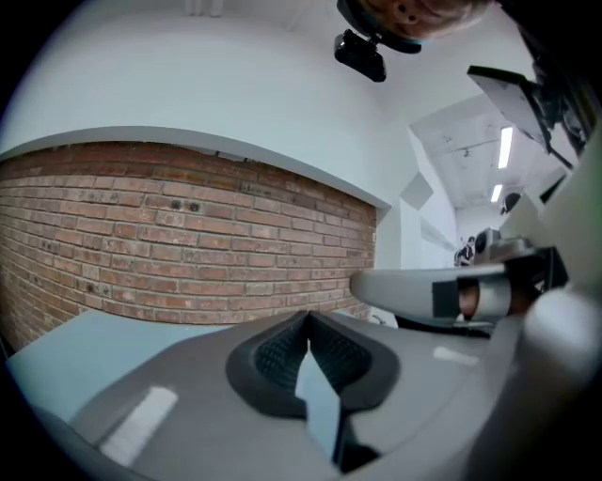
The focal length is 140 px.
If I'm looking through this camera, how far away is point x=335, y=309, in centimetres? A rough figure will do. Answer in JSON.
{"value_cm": 73}
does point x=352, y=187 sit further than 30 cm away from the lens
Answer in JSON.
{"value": true}
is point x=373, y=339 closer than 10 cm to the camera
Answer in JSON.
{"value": true}
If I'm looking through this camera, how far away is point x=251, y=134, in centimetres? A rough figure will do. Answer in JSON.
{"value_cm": 41}
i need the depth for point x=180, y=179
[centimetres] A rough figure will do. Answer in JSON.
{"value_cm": 40}
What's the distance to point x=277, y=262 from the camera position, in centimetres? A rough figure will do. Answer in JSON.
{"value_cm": 58}
